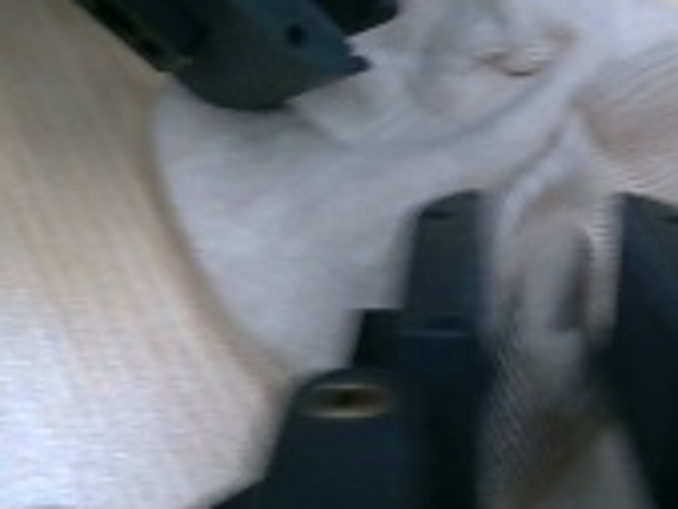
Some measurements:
> What's the z-distance of the surface at <575, 74> from the camera? Use centimetres.
10.9
> Pick the nearer of the surface at <451, 358> and the surface at <262, 18>.
surface at <451, 358>
> For the surface at <407, 346> and the surface at <407, 46>, whose distance to the camera is larger?
surface at <407, 46>
> So how far is the surface at <407, 46> from the surface at <451, 358>? Use centimetres.
5.9
> Under 7.3 cm from the camera, the surface at <6, 106>?
No.
> What is the distance between the camera and the surface at <146, 134>? Use centimetres.
13.3
> Estimate the distance that separates the surface at <146, 134> and the surface at <262, 18>. Use centimetres.
3.3
